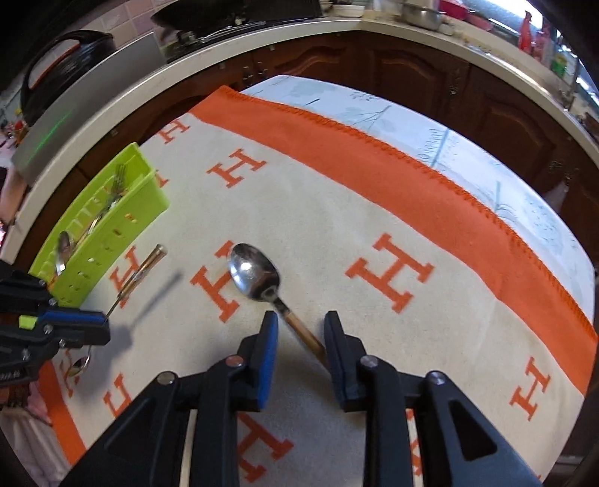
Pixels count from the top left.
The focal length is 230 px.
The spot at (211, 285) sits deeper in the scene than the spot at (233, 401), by 9 cm.
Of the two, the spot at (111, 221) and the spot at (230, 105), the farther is the spot at (230, 105).
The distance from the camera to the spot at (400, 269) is 15 cm.
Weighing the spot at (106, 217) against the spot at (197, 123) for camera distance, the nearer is the spot at (106, 217).
